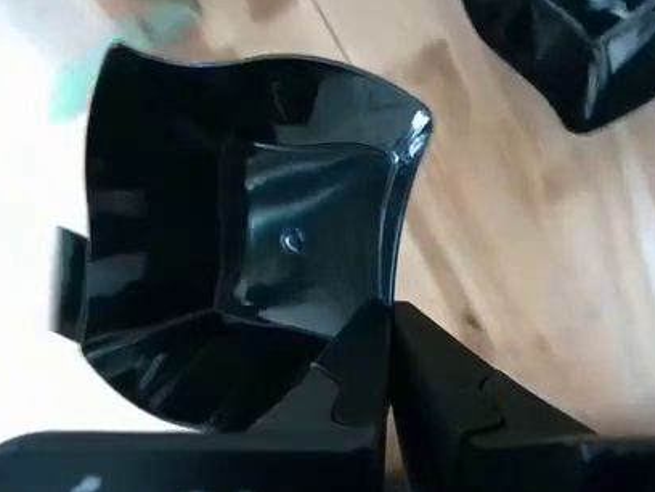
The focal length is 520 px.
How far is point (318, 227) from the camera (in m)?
0.115
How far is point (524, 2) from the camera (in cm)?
16.0
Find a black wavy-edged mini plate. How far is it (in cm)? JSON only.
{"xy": [256, 153], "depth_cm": 11.8}
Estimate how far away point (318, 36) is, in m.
0.210
